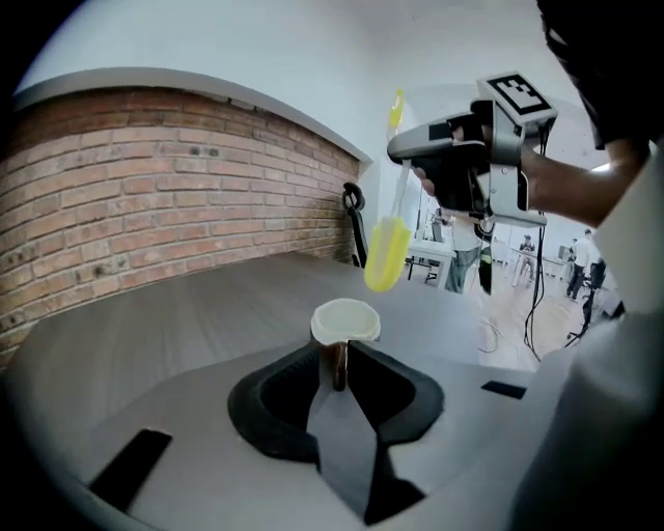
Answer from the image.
does the camera sit more than 500 mm from the spot at (x=261, y=344)
Return a boolean.
false
Between the spot at (x=408, y=151) and the spot at (x=274, y=230), which is further from where the shot was taken? Reply in plain English.
For the spot at (x=274, y=230) versus the spot at (x=408, y=151), the deeper object is the spot at (x=274, y=230).
Do you think the spot at (x=202, y=175) or the spot at (x=329, y=331) is closer to the camera? Reply in plain English.
Of the two, the spot at (x=202, y=175) and the spot at (x=329, y=331), the one nearest the camera is the spot at (x=329, y=331).
What's nearer the camera in this picture, the spot at (x=282, y=295) or the spot at (x=300, y=136)? Reply in plain English.
The spot at (x=282, y=295) and the spot at (x=300, y=136) differ in depth, and the closer of them is the spot at (x=282, y=295).
Tell me how far it is between the spot at (x=282, y=295) and the spot at (x=300, y=136). Reply in plain English.
The direct distance between the spot at (x=282, y=295) and the spot at (x=300, y=136) works out to 838 mm.
dist the spot at (x=261, y=344) to the spot at (x=202, y=175)? Reply in plain English.
The spot at (x=202, y=175) lies at a distance from the spot at (x=261, y=344) of about 613 mm.
